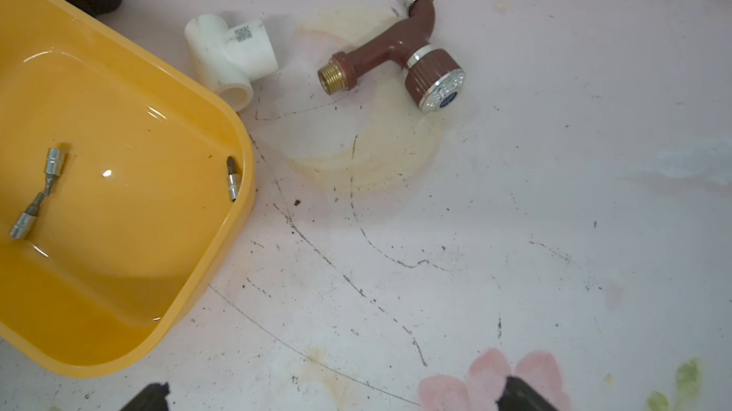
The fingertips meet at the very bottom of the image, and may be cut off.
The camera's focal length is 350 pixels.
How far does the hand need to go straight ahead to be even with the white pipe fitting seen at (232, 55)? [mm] 202 mm
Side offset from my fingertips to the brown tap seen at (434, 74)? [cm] 7.0 cm to the right
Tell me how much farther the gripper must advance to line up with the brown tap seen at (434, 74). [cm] 19.4 cm
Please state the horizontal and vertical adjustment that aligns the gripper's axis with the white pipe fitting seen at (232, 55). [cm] 7.2 cm to the left, 6.2 cm up
